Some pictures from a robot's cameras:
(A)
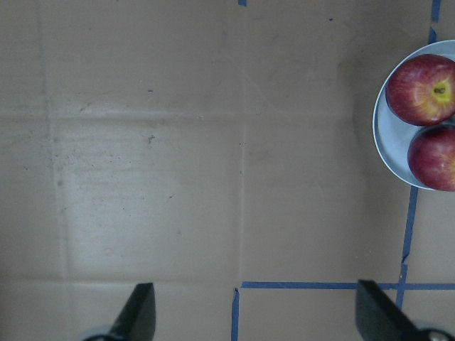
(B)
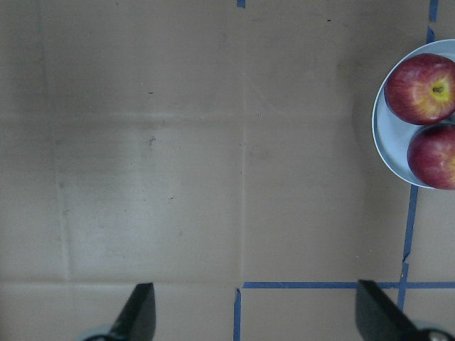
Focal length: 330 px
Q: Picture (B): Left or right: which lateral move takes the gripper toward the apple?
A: right
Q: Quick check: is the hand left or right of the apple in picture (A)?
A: left
